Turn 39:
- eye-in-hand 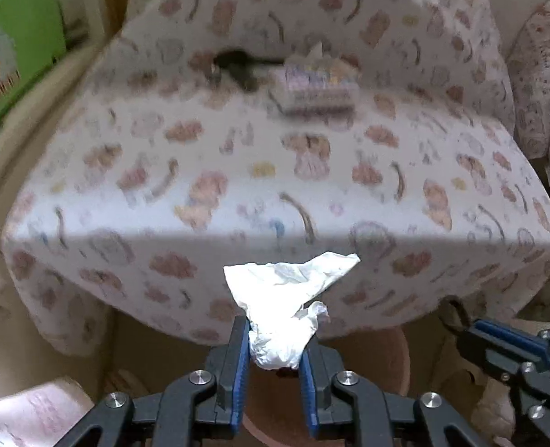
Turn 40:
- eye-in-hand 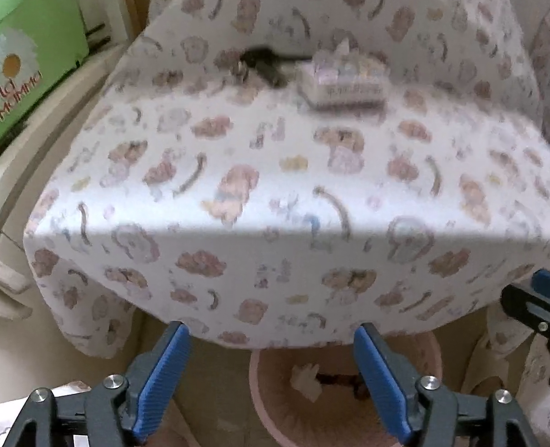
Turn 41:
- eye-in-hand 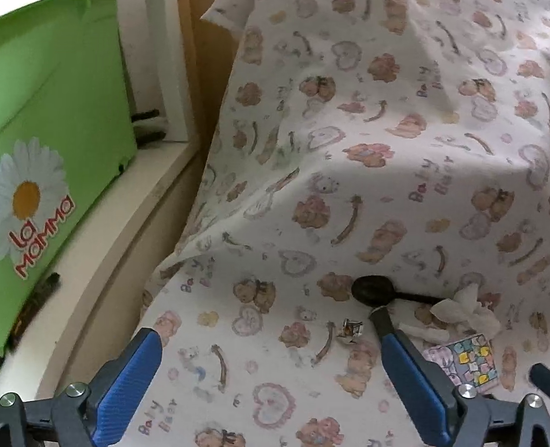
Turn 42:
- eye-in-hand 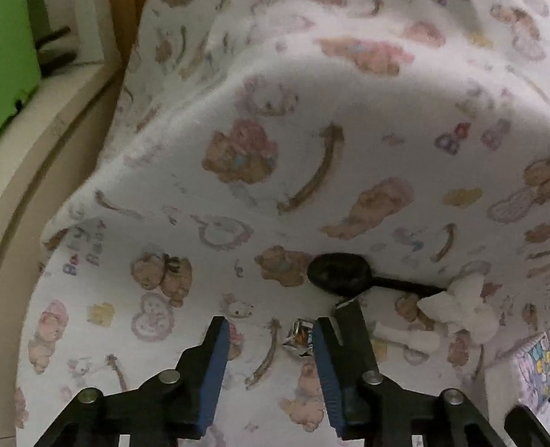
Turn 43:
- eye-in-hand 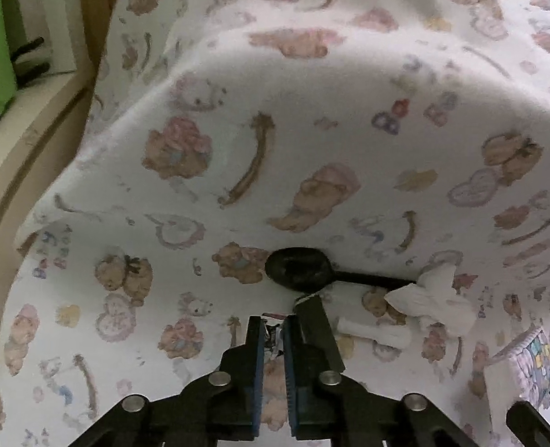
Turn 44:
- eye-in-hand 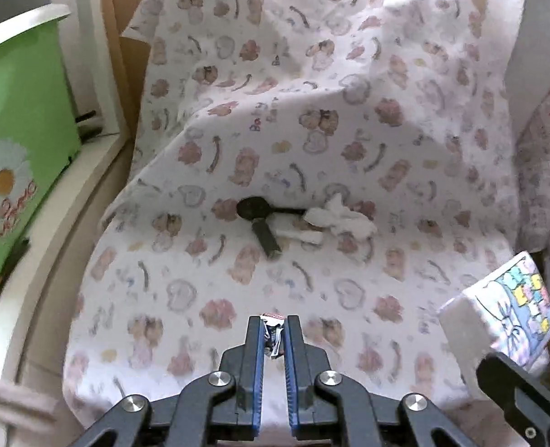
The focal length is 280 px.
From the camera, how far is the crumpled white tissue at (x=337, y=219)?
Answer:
From the viewpoint of this photo, the crumpled white tissue at (x=337, y=219) is 31 centimeters away.
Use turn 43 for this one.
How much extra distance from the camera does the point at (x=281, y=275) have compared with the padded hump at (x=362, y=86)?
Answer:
Measured from the camera, the point at (x=281, y=275) sits behind the padded hump at (x=362, y=86) by 8 centimeters.
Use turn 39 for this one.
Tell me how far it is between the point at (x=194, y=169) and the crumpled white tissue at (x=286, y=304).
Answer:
The point at (x=194, y=169) and the crumpled white tissue at (x=286, y=304) are 12 centimeters apart.
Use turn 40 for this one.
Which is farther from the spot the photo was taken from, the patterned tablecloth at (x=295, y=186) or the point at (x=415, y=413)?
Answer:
Of the patterned tablecloth at (x=295, y=186) and the point at (x=415, y=413), the one with the larger depth is the patterned tablecloth at (x=295, y=186).
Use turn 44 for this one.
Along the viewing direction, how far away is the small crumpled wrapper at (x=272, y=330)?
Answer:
The small crumpled wrapper at (x=272, y=330) appears at a camera distance of 11 centimeters.
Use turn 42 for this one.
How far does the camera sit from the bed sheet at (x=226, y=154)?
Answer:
The distance between the lens and the bed sheet at (x=226, y=154) is 9 centimeters.
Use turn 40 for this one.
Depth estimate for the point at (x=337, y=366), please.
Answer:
The z-distance from the camera to the point at (x=337, y=366) is 47 centimeters.
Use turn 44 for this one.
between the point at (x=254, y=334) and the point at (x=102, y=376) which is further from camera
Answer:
Of the two, the point at (x=254, y=334) and the point at (x=102, y=376), the farther is the point at (x=102, y=376).
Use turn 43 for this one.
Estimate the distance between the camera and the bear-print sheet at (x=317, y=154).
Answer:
Along the camera's viewing axis, the bear-print sheet at (x=317, y=154) is 9 centimeters out.
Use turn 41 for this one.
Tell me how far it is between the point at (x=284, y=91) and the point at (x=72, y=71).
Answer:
The straight-line distance between the point at (x=284, y=91) and the point at (x=72, y=71) is 23 centimeters.
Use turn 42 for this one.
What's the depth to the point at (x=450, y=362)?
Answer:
The estimated depth of the point at (x=450, y=362) from the camera is 15 centimeters.
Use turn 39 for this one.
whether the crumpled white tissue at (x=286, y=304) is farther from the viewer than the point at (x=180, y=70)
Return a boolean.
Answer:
false
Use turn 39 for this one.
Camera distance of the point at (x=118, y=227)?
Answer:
In camera coordinates, the point at (x=118, y=227) has a depth of 16 centimeters.
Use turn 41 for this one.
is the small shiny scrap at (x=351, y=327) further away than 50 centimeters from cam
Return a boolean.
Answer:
false
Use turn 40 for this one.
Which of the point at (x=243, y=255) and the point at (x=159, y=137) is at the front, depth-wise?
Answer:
Of the point at (x=243, y=255) and the point at (x=159, y=137), nearest the camera position is the point at (x=243, y=255).
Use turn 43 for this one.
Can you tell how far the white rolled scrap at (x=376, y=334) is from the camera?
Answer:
The range from the camera to the white rolled scrap at (x=376, y=334) is 16 centimeters.
